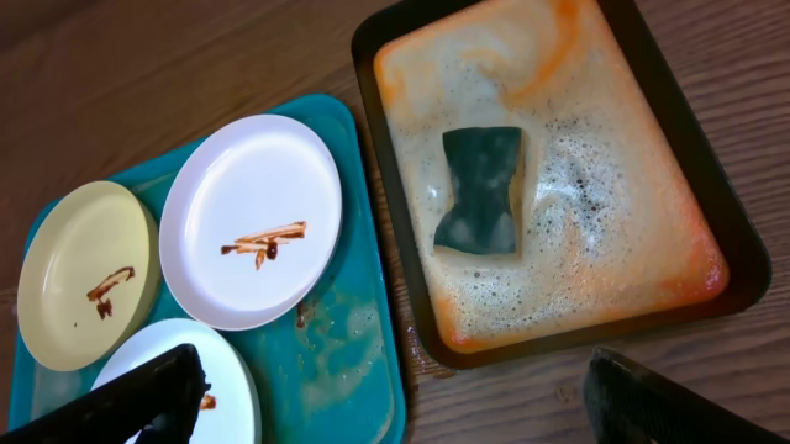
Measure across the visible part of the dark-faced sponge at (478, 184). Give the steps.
Physical span ≈ 8.4 cm
Edges: (475, 253), (481, 129)
Span in pixels = √((481 - 475)² + (253 - 129)²) = 124 px
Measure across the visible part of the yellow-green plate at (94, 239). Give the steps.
Physical span ≈ 18.5 cm
Edges: (45, 365), (131, 194)
Span in pixels = √((131 - 45)² + (365 - 194)²) = 191 px
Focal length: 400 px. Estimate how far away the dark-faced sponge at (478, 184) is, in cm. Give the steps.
Distance = focal length · physical span / span in pixels = 400 · 8.4 / 124 = 27.1 cm
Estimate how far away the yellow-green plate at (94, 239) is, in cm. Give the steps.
Distance = focal length · physical span / span in pixels = 400 · 18.5 / 191 = 38.7 cm
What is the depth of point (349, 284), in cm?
31.1
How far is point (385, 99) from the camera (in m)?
0.328
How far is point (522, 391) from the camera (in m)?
0.256
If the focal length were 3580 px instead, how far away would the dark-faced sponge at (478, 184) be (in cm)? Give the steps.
Distance = focal length · physical span / span in pixels = 3580 · 8.4 / 124 = 242.5 cm
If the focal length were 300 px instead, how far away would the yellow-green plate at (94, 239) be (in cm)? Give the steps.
Distance = focal length · physical span / span in pixels = 300 · 18.5 / 191 = 29.1 cm
